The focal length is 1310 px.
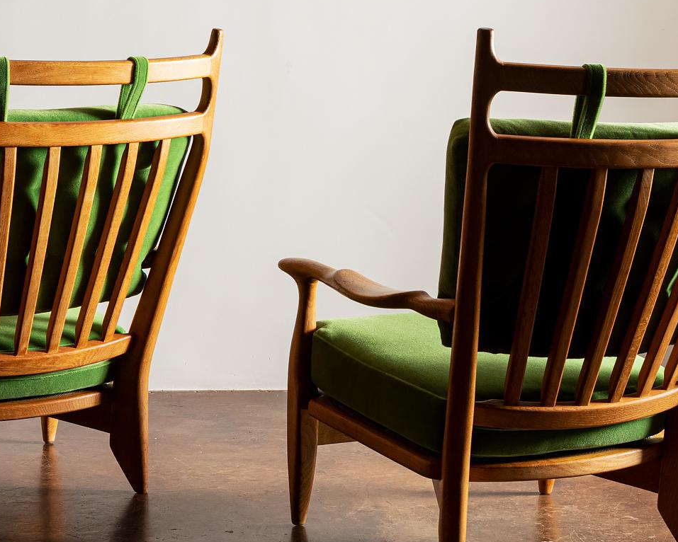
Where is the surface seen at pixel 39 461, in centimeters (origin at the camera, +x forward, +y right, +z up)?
(328, -76, -48)

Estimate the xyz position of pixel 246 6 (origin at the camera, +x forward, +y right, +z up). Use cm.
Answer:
(397, -28, 81)

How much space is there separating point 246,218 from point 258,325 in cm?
35

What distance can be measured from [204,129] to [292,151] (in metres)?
1.28

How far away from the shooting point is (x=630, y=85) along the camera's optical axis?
7.37 ft

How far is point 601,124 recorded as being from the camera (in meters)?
2.29

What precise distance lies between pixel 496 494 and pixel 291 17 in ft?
5.32

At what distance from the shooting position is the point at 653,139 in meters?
2.29

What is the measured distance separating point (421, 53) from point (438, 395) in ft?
6.30

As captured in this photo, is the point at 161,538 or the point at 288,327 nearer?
the point at 161,538

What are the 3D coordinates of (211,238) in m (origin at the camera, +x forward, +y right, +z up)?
(4.06, -0.40, 0.10)

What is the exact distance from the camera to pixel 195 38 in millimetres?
3945

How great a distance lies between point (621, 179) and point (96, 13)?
2060mm

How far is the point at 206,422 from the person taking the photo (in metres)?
3.74

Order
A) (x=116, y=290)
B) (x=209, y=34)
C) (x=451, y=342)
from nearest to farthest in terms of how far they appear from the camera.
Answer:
(x=451, y=342), (x=116, y=290), (x=209, y=34)

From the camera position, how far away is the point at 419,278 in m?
4.26

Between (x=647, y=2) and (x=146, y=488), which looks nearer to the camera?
(x=146, y=488)

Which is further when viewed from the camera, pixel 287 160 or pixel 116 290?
pixel 287 160

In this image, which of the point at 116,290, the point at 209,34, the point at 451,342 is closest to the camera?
the point at 451,342

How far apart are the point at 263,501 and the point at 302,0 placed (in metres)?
1.65

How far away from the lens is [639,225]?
90.6 inches

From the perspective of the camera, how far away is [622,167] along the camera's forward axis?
225 centimetres

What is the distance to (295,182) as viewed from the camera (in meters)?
4.10
